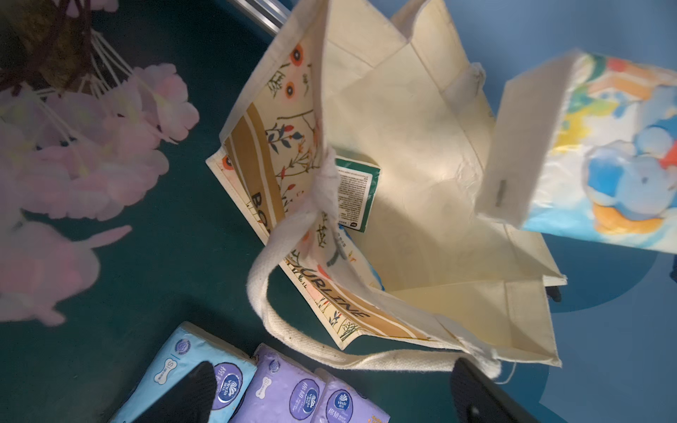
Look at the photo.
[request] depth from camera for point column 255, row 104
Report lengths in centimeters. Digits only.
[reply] 19.3
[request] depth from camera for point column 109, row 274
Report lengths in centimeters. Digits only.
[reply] 27.2
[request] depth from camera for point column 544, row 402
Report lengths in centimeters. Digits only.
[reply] 57.0
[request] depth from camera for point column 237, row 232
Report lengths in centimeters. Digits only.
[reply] 35.1
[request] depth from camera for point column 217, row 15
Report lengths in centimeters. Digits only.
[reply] 38.3
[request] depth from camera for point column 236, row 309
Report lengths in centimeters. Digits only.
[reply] 33.6
